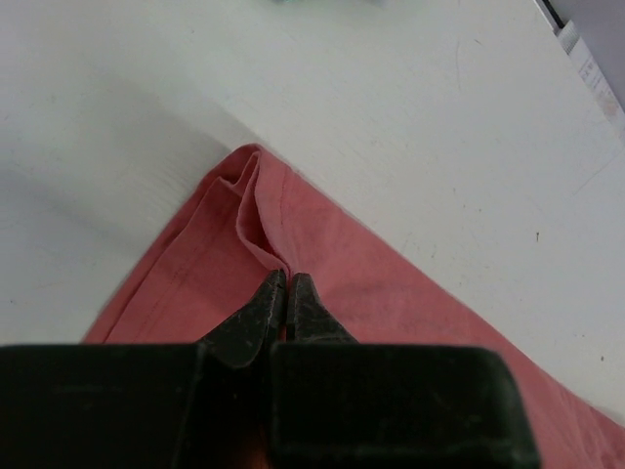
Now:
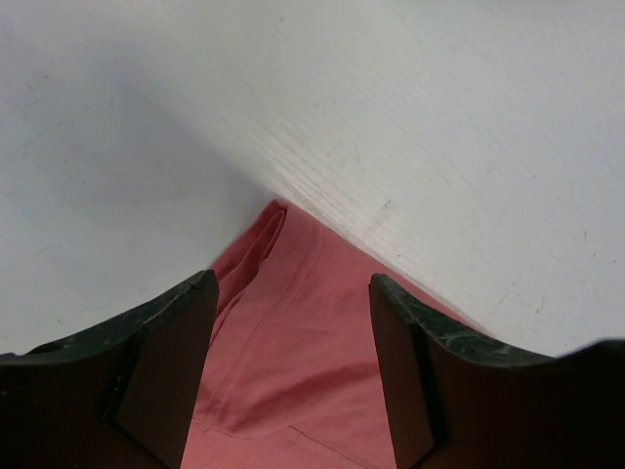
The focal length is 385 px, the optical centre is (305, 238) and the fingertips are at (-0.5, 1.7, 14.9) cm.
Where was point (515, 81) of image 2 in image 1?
[378, 75]
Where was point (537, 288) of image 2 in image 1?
[428, 236]
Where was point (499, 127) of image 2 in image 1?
[373, 110]
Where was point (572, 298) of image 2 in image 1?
[456, 242]
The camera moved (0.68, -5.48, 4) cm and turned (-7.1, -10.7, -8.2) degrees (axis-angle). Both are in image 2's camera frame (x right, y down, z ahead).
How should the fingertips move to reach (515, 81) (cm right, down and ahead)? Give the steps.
Same point in image 1: (378, 75)
Lens distortion: small
Without the rotation = (378, 75) rotated by (7.1, 10.7, 8.2) degrees = (493, 22)
Shift in y = 22 - 81 = -59 px
Pixels from centre = 22 - 238 = -216 px
Depth = (focal length * move down - pixels from centre * move ahead) / shift = (385 * (-5.48) - (-216) * 4) / (-59) = (-2109.8 - (-864)) / (-59) = -1245.8 / (-59) = 21.1 cm
Right of the camera = (x - centre x) * depth / focal length = (515 - 305) * 21.1 / 385 = 11.5 cm
Down from the camera = (y - centre y) * depth / focal length = (81 - 238) * 21.1 / 385 = -8.6 cm
Offset = (right, down, depth) - fingertips = (11.5, -8.6, 21.1) - (-0.5, 1.7, 14.9) = (12.0, -10.3, 6.2) cm
Between the fingers? no
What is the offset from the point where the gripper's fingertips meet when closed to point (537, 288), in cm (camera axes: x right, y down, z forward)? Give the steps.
Same point in image 1: (428, 236)
Lens distortion: small
Without the rotation = (428, 236) rotated by (7.1, 10.7, 8.2) degrees = (517, 211)
Shift in y = 211 - 288 = -77 px
Pixels from centre = 211 - 238 = -27 px
Depth = (focal length * move down - pixels from centre * move ahead) / shift = (385 * (-5.48) - (-27) * 4) / (-77) = (-2109.8 - (-108)) / (-77) = -2001.8 / (-77) = 26.0 cm
Right of the camera ≈ 15.9 cm
Down from the camera ≈ 3.5 cm
Offset = (right, down, depth) - fingertips = (15.9, 3.5, 26.0) - (-0.5, 1.7, 14.9) = (16.4, 1.8, 11.1) cm
Between the fingers? no
